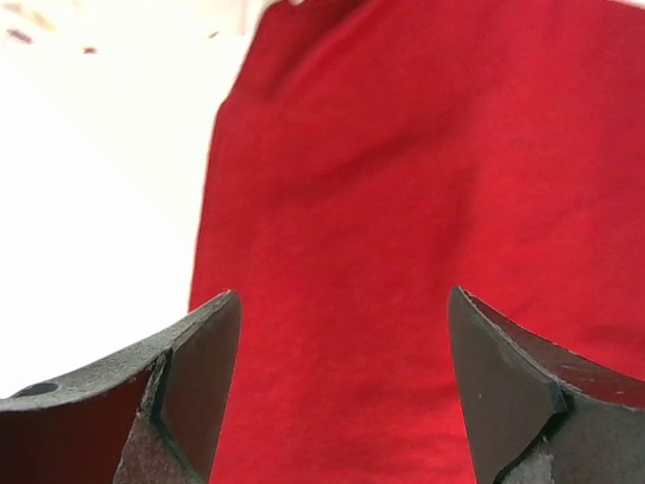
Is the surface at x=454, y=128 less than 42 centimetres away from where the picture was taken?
Yes.
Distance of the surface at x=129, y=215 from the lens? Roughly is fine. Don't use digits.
Thirty-one centimetres.
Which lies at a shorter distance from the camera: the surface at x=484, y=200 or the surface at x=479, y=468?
The surface at x=479, y=468.
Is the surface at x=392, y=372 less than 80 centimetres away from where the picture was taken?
Yes.
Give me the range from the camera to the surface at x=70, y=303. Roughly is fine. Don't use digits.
Thirty-one centimetres.
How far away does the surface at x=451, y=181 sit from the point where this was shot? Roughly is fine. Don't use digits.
Thirty-two centimetres.
